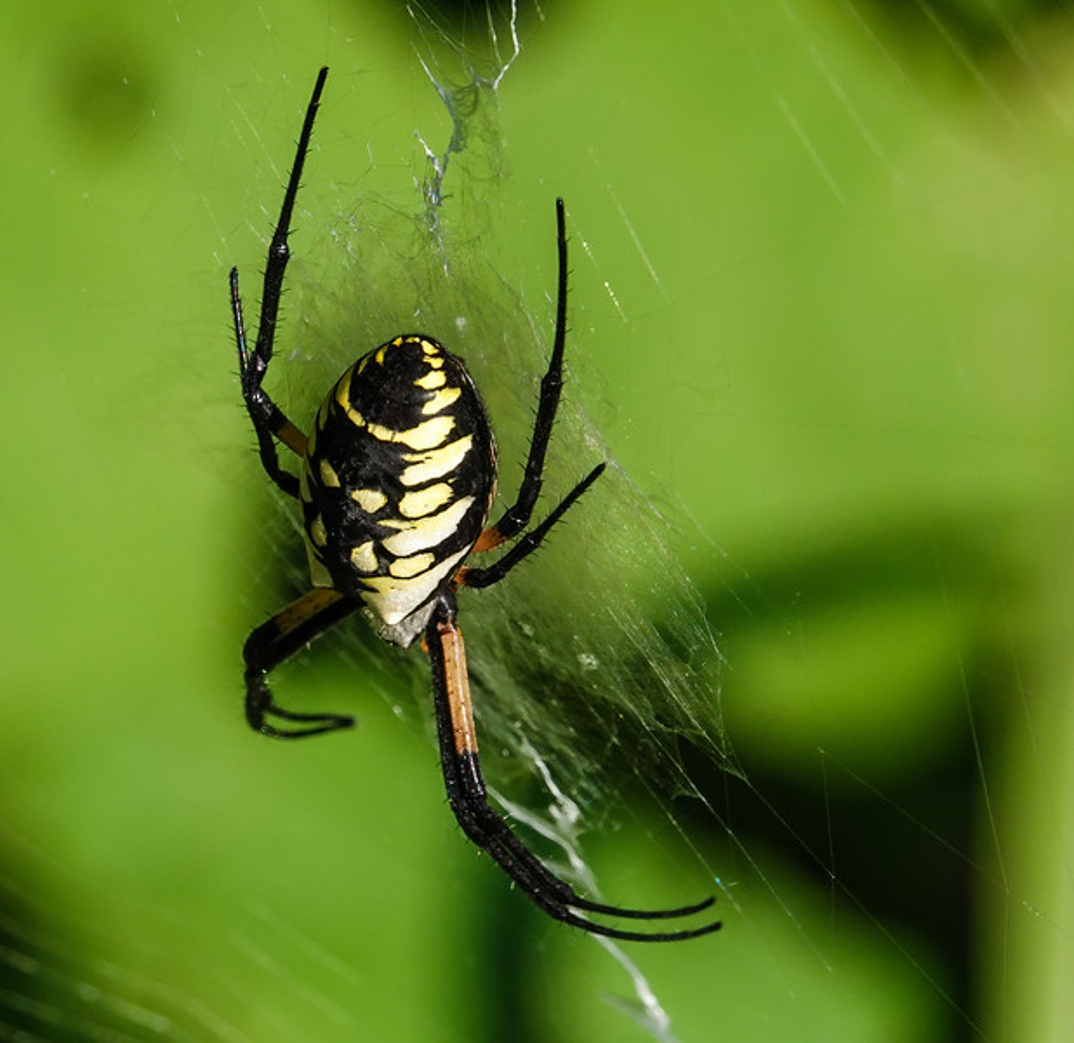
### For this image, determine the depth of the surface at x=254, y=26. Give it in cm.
11.4 centimetres.

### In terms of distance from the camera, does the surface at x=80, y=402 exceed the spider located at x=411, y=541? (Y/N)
Y.

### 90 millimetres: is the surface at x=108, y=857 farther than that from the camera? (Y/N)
Y.

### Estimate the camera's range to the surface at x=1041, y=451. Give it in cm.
10.1 centimetres.

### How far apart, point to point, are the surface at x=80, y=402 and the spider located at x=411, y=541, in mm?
38 millimetres.

